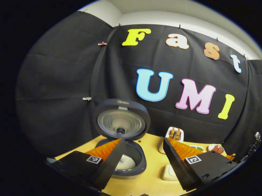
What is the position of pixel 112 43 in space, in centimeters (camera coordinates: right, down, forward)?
(-25.2, -73.3, 83.2)

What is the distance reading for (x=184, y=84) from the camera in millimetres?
628

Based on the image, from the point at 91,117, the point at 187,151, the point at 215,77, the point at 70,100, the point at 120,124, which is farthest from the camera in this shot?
the point at 91,117

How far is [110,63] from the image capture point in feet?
2.761

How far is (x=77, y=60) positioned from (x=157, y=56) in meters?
0.779

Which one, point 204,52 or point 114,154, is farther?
point 204,52

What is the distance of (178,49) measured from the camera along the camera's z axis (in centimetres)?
60.8

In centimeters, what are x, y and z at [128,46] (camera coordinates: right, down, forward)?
(-5.1, -62.4, 79.3)

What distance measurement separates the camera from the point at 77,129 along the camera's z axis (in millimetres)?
795

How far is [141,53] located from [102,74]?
18.95 inches

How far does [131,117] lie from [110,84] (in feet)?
2.061

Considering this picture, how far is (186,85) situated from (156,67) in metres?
0.321

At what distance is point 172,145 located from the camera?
99mm

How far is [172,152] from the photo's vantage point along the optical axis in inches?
3.31

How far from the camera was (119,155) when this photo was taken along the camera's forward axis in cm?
10.7

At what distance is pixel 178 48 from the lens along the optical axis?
60.6 cm

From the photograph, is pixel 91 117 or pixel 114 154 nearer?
pixel 114 154

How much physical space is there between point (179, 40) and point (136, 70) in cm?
58.2

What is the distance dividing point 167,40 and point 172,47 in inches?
4.74

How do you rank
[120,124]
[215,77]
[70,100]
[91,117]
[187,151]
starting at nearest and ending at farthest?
[187,151], [120,124], [215,77], [70,100], [91,117]

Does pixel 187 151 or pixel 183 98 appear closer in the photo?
pixel 187 151

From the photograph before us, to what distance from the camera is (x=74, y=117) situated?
764 millimetres

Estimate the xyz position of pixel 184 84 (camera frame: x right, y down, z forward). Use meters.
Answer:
(0.444, -0.131, 0.628)
